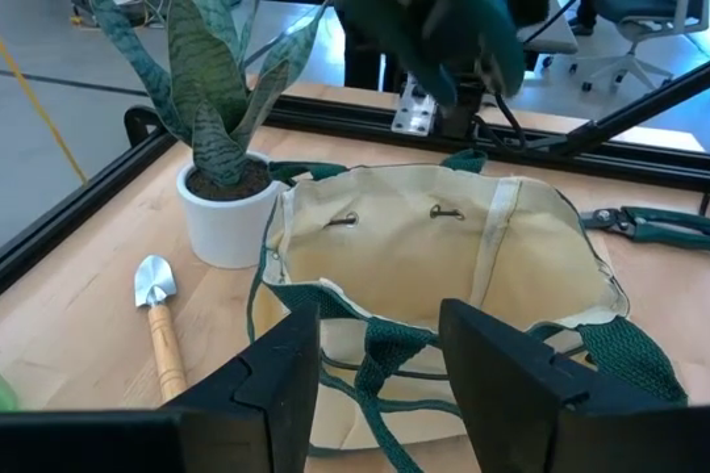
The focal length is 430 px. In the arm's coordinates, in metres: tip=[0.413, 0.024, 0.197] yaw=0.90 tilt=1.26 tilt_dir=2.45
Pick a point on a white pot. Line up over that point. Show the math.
White pot: pixel (222, 197)
Where the gripper would land: below the image
Offset right in the image ≈ -0.103 m
Offset up in the image ≈ 0.235 m
Image right, in the arm's axes = (cos(yaw), sin(yaw)) = (cos(0.90), sin(0.90)) = (0.622, 0.783)
Image up, in the arm's axes = (-sin(yaw), cos(yaw)) = (-0.783, 0.622)
Move = offset right * image right + offset up * image up = -0.103 * (0.622, 0.783) + 0.235 * (-0.783, 0.622) = (-0.248, 0.066) m
Target = tip + move = (0.413, 0.024) + (-0.248, 0.066) = (0.165, 0.090) m
Length of the move = sqrt((-0.248)^2 + 0.066^2) = 0.257 m
Lined up to begin with (within 0.02 m)? 0.257 >= 0.02, so no
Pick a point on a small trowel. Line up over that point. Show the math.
Small trowel: pixel (157, 315)
Where the gripper would land: below the image
Offset right in the image ≈ -0.145 m
Offset up in the image ≈ 0.155 m
Image right, in the arm's axes = (cos(yaw), sin(yaw)) = (cos(0.90), sin(0.90)) = (0.622, 0.783)
Image up, in the arm's axes = (-sin(yaw), cos(yaw)) = (-0.783, 0.622)
Move = offset right * image right + offset up * image up = -0.145 * (0.622, 0.783) + 0.155 * (-0.783, 0.622) = (-0.212, -0.017) m
Target = tip + move = (0.413, 0.024) + (-0.212, -0.017) = (0.201, 0.007) m
Length of the move = sqrt((-0.212)^2 + (-0.017)^2) = 0.213 m
Lined up to begin with (within 0.02 m)? 0.213 >= 0.02, so no
